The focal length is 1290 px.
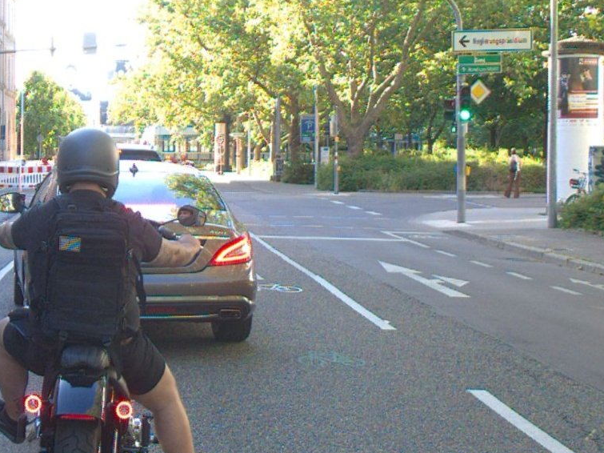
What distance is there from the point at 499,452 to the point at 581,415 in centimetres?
125

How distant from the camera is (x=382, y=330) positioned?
11.7m

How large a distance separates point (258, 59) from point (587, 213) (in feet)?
148

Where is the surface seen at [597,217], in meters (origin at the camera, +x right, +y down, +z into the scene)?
(5.62, -0.18, 25.69)

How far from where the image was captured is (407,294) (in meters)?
14.9

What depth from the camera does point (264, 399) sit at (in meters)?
8.28

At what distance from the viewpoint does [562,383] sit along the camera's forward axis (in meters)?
9.25

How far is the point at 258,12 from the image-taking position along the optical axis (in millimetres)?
59782

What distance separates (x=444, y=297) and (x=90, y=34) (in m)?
38.5

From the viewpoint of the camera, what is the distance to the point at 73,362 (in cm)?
509

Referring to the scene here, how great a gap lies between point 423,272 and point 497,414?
953cm

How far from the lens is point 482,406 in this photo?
826 cm

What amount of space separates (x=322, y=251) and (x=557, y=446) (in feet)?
46.4

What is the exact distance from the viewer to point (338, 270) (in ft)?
57.0

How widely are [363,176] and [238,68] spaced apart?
25.0m

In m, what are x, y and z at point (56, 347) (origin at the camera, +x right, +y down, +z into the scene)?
(-0.95, 0.45, 4.98)

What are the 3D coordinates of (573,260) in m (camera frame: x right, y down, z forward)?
(4.18, 0.49, 20.79)

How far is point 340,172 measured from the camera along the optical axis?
5623cm
